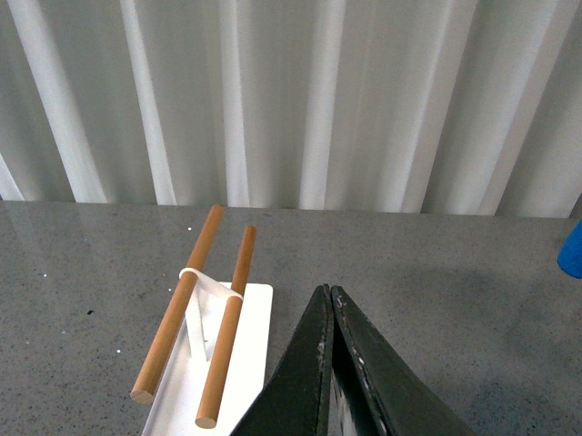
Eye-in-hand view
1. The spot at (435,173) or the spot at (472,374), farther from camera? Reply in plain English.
As for the spot at (435,173) and the spot at (472,374), the farther away is the spot at (435,173).
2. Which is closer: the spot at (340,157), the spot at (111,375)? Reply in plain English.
From the camera's viewpoint, the closer of the spot at (340,157) and the spot at (111,375) is the spot at (111,375).
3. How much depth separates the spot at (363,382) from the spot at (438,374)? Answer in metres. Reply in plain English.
Along the optical axis, the spot at (438,374) is offset behind the spot at (363,382) by 0.337 m.
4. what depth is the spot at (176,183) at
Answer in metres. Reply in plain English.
The spot at (176,183) is at a depth of 0.668 m.
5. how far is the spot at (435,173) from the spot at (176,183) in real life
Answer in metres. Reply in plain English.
From the spot at (176,183) to the spot at (435,173) it is 0.488 m.
